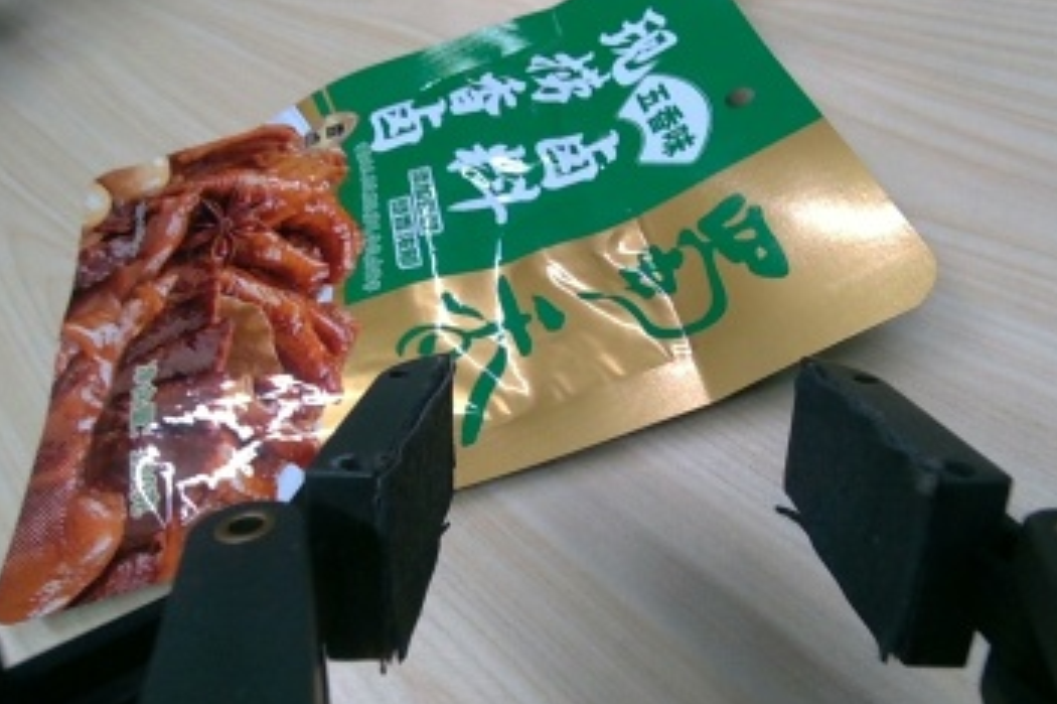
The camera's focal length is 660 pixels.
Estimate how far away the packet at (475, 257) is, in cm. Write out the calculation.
Real span: about 22.5 cm
Edge pixels: (51, 407), (831, 133)
Apparent span = sqrt((831 - 51)^2 + (407 - 133)^2) = 827 px
Depth = focal length * real span / apparent span = 660 * 22.5 / 827 = 18.0 cm
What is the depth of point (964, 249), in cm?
15.5
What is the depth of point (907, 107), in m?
0.181
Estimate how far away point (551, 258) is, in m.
0.170
